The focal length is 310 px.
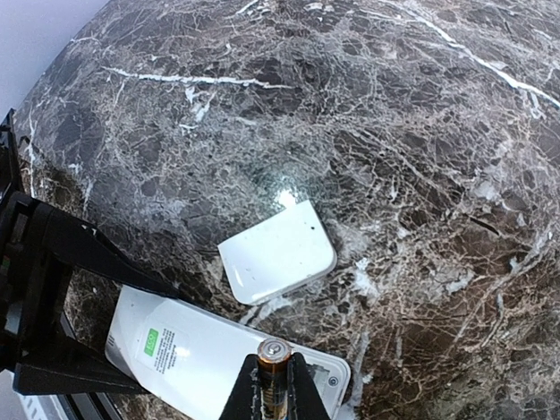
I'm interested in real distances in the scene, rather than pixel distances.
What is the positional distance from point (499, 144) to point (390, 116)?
2.62 inches

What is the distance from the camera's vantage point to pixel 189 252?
0.579 feet

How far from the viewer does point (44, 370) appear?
0.348ft

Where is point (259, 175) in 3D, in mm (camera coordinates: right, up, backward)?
(-12, 20, -179)

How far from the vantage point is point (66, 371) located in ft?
0.379

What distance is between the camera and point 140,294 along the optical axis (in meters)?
0.157

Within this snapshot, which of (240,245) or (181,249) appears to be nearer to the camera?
(240,245)

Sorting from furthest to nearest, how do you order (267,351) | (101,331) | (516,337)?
1. (101,331)
2. (516,337)
3. (267,351)

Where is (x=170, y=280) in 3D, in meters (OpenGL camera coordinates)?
(-0.066, -0.043, -0.174)

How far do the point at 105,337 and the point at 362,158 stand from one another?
0.666 ft

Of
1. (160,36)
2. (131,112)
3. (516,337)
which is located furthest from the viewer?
(160,36)

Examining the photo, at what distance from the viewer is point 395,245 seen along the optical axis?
0.141 metres

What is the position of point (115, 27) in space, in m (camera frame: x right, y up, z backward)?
(-0.245, 0.275, -0.358)

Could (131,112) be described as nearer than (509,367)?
No

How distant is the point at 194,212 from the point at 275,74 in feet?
0.367

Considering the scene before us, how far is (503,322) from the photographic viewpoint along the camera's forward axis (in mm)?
111

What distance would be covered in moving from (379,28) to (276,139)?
0.119 m

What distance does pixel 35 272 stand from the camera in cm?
11.4

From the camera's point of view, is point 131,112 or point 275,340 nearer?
point 275,340

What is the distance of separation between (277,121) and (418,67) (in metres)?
0.100

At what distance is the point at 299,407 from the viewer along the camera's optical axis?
63 mm

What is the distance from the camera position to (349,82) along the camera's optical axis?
183 mm

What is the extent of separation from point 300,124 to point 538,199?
0.145 m
